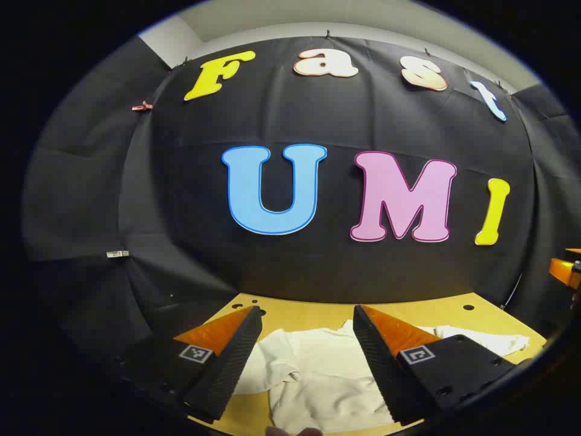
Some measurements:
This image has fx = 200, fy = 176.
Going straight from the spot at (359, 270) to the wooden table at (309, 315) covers 0.248 m.
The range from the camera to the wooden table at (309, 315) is 0.595 m.
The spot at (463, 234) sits 0.499 m from the camera.
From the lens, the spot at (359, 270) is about 0.610 m away.
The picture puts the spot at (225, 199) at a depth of 0.627 m.
